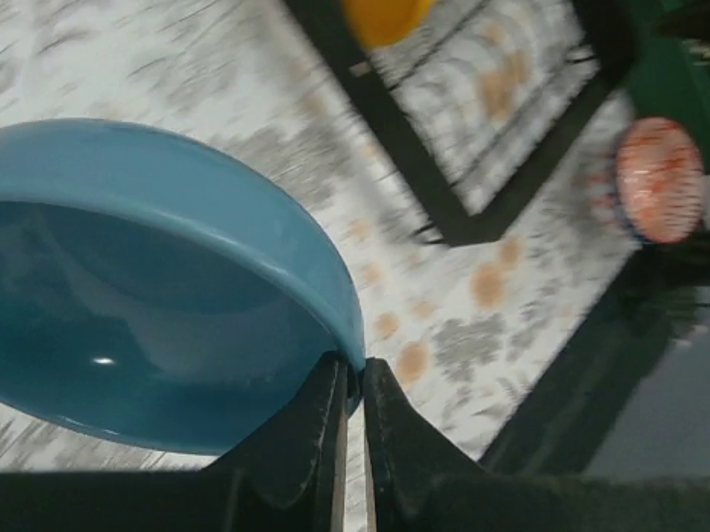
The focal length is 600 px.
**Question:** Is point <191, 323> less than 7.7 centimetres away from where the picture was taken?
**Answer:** no

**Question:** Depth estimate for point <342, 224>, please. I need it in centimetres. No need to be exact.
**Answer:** approx. 46 centimetres

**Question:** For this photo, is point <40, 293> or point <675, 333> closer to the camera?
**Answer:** point <40, 293>

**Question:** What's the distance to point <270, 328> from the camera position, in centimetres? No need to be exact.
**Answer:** approx. 18 centimetres

